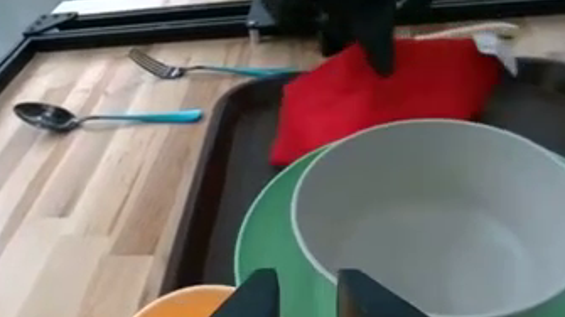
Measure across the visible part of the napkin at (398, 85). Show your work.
Physical size ≈ 21.9 cm
Edges: (278, 114), (498, 61)
Size in the image = √((498 - 278)² + (114 - 61)²) = 226 px
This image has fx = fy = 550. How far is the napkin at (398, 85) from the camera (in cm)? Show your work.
Distance = focal length · physical size / size in the image = 550 · 21.9 / 226 = 53.3 cm
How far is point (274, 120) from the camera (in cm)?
53.6
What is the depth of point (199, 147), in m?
0.524
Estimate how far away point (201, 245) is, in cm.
41.2
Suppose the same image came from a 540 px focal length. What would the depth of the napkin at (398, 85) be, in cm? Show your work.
Distance = focal length · physical size / size in the image = 540 · 21.9 / 226 = 52.3 cm
